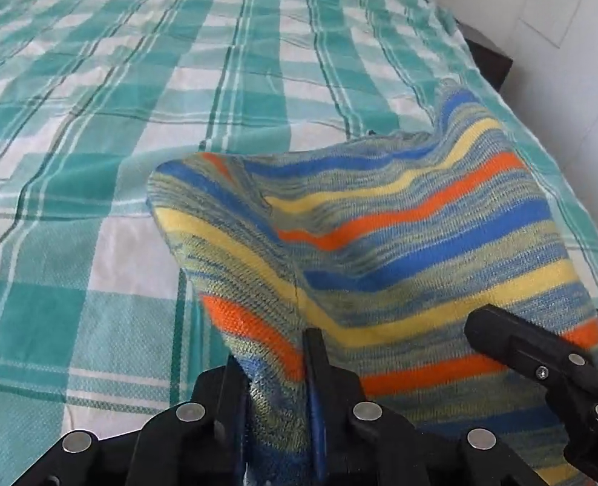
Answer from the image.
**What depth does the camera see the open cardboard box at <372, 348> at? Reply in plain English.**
The camera can't see the open cardboard box from here.

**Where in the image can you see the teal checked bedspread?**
<68, 85>

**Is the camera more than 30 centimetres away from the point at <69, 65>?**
Yes.

